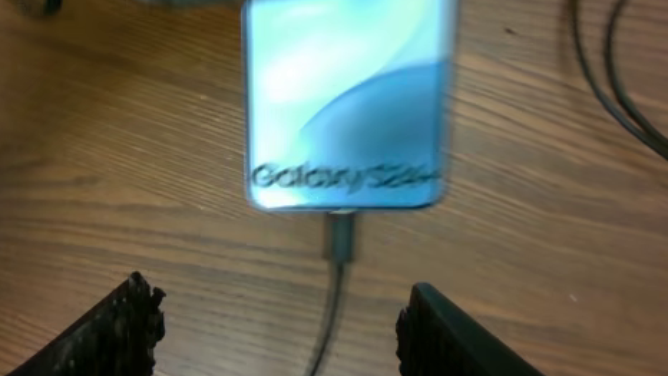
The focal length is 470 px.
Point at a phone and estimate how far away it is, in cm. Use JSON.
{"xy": [347, 43], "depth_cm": 17.2}
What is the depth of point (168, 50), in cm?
34.9
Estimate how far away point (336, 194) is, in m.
0.171
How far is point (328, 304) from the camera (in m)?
0.324
